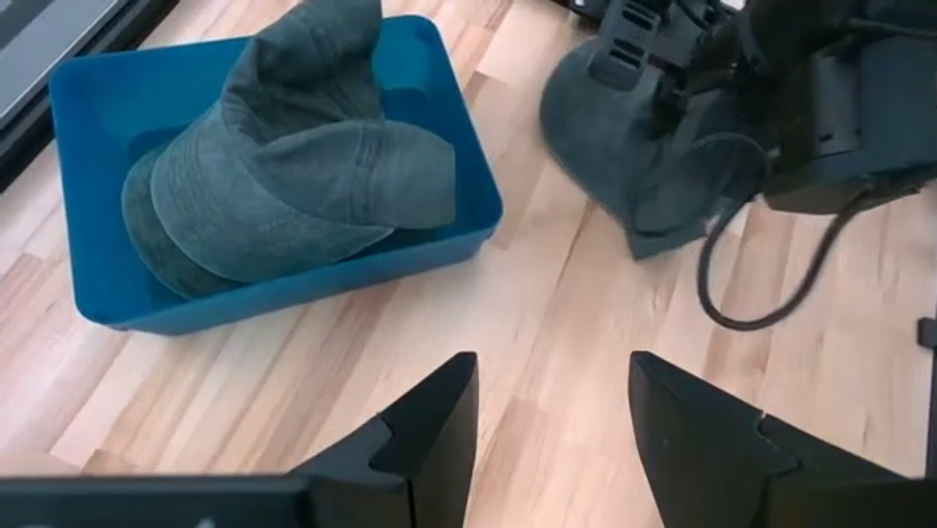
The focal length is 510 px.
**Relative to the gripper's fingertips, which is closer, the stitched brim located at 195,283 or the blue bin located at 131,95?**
the stitched brim

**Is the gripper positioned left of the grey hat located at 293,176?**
no

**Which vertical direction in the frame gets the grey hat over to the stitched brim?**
down

